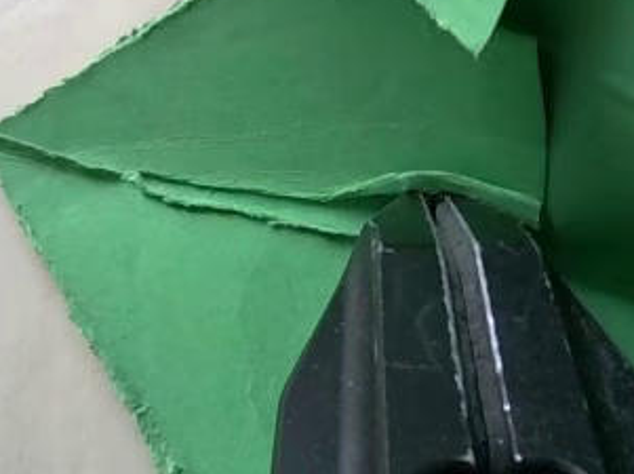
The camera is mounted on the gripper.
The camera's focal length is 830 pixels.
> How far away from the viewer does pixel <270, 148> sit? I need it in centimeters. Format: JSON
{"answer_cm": 10.1}
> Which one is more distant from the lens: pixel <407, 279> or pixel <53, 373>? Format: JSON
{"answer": "pixel <53, 373>"}
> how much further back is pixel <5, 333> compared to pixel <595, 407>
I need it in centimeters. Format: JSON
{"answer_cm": 3.3}
